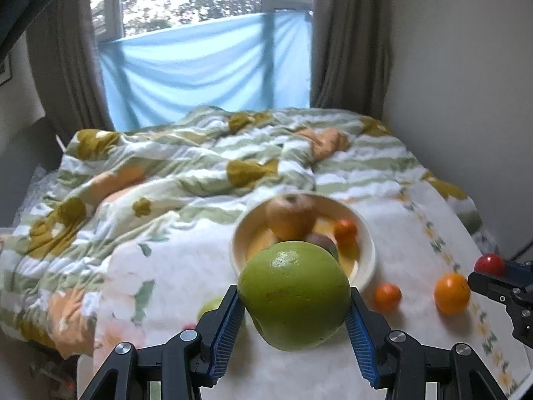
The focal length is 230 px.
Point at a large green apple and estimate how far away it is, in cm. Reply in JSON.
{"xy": [294, 294], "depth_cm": 8.5}
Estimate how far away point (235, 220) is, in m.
0.618
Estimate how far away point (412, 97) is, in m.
0.954
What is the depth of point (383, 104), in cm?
121.4
